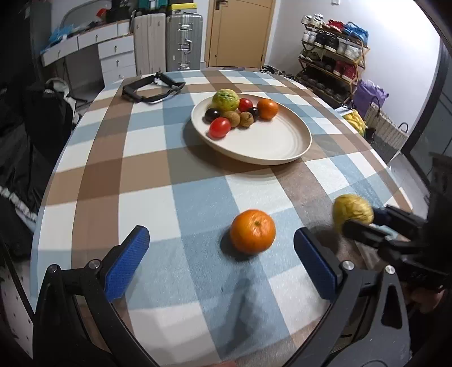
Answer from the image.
Operator: Once the picture is rotated 180 degrees, which would have the larger top-origin y pixel value, the tomatoes near x=219, y=127 or the orange near x=252, y=231?
Robot: The tomatoes
Operator: Moving your eyes downward from the top of the picture, which do you hit first: the orange near x=252, y=231 or the tomatoes near x=219, y=127?
Robot: The tomatoes
